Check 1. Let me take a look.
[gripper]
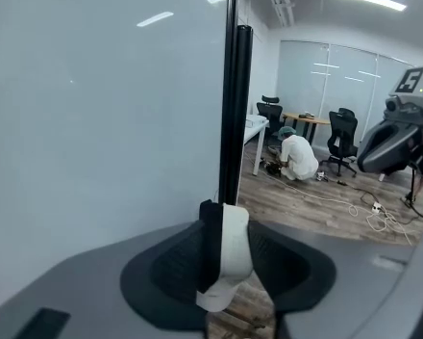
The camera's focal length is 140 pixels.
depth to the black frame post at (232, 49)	116 mm
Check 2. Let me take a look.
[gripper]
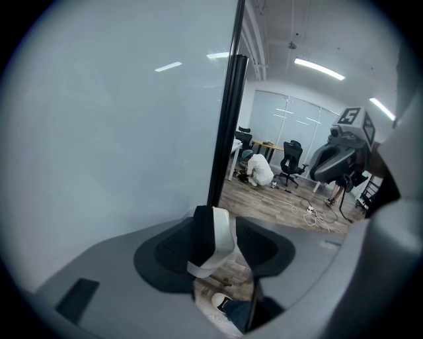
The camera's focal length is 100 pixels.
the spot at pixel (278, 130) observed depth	2862 mm
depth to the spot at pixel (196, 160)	101 mm
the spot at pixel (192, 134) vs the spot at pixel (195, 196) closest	the spot at pixel (192, 134)
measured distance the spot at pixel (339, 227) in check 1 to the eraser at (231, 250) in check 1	1780 mm
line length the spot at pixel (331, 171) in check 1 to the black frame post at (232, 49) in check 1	2876 mm
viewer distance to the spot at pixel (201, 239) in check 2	86 mm
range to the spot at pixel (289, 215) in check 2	1352 mm
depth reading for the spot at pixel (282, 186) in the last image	2121 mm
